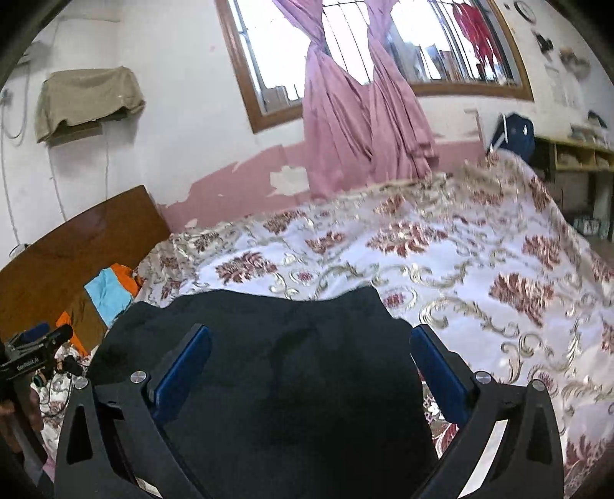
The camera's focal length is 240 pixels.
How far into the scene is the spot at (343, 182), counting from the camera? The depth of the spot at (343, 182) is 113.3 cm.
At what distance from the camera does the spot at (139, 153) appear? Looking through the camera, the spot at (139, 153) is about 121.5 cm away.
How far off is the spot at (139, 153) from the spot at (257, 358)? The spot at (257, 358) and the spot at (139, 153) sit about 172.9 cm from each other.
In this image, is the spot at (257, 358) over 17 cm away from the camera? yep
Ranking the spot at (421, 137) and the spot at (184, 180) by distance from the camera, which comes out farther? Checking the spot at (421, 137) against the spot at (184, 180), the farther from the camera turns out to be the spot at (184, 180).
